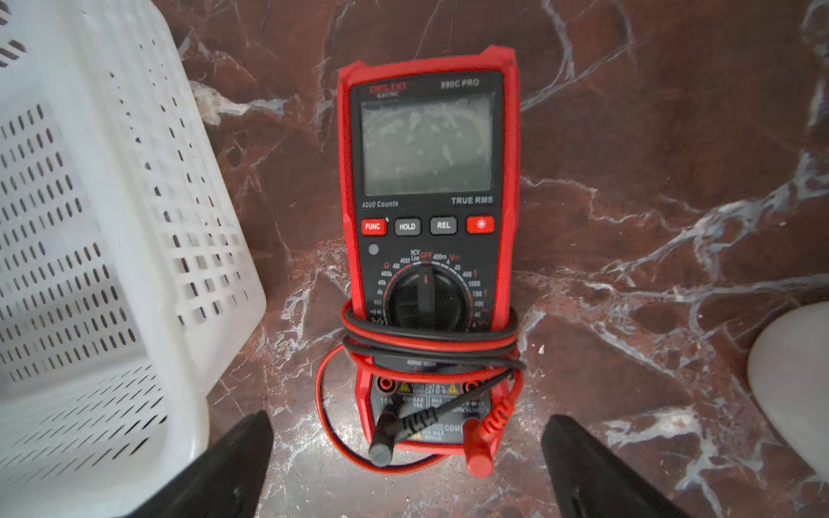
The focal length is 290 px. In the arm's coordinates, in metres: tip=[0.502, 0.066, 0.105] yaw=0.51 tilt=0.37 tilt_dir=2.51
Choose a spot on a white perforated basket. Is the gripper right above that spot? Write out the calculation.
White perforated basket: pixel (134, 297)
Spot straight below the gripper: (417, 376)
Error right in the image: about -0.086 m
Error up in the image: about 0.038 m
Image right, in the arm's axes = (cos(yaw), sin(yaw)) = (cos(0.51), sin(0.51)) = (0.873, 0.488)
Image up, in the arm's axes = (-sin(yaw), cos(yaw)) = (-0.488, 0.873)
Move = error right * image right + error up * image up = -0.086 * (0.873, 0.488) + 0.038 * (-0.488, 0.873) = (-0.094, -0.009) m
Goal = tip + move = (0.502, 0.066) + (-0.094, -0.009) = (0.408, 0.057) m
Distance to move = sqrt((-0.094)^2 + (-0.009)^2) = 0.094 m
Lined up (within 0.02 m)? 0.094 >= 0.02, so no
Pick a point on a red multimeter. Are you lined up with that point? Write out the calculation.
Red multimeter: pixel (430, 114)
Spot straight below the gripper: (417, 376)
Error right in the image: about 0.002 m
Error up in the image: about 0.104 m
Image right, in the arm's axes = (cos(yaw), sin(yaw)) = (cos(0.51), sin(0.51)) = (0.873, 0.488)
Image up, in the arm's axes = (-sin(yaw), cos(yaw)) = (-0.488, 0.873)
Move = error right * image right + error up * image up = 0.002 * (0.873, 0.488) + 0.104 * (-0.488, 0.873) = (-0.049, 0.092) m
Goal = tip + move = (0.502, 0.066) + (-0.049, 0.092) = (0.453, 0.158) m
Distance to move = sqrt((-0.049)^2 + 0.092^2) = 0.104 m
Lined up (within 0.02 m)? 0.104 >= 0.02, so no
